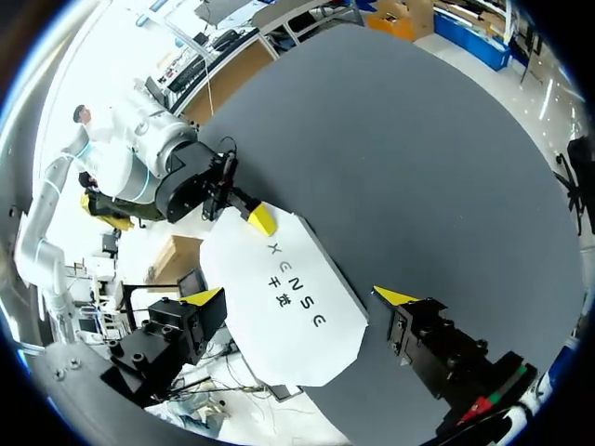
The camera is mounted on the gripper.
How far off is pixel <180, 216> from whoever took this picture, in centimeters? Roughly is fine. Spell it out.
twenty-three centimetres
How far off is pixel <283, 188> from whoever took this picture, in centimeters? Roughly is fine. Spell it out.
thirty-six centimetres
How far off is pixel <199, 88> from whoever took this picture, in centimeters? Roughly is fine. Spell it out.
eighty-eight centimetres
How far off is pixel <234, 295> from whoever took this picture, in centimeters? Roughly is fine. Spell it out.
nineteen centimetres
How far off is pixel <266, 85> from whoever took this picture, in centimeters? Roughly is fine. Spell it out.
forty-six centimetres
How far off is pixel <277, 236> from whoever took this picture, in centimeters? Roughly is fine. Spell it out.
twenty-six centimetres
Along the viewing direction, how far away is pixel <243, 131>, in centimeters? Roughly is fine. Spell it out.
forty-five centimetres
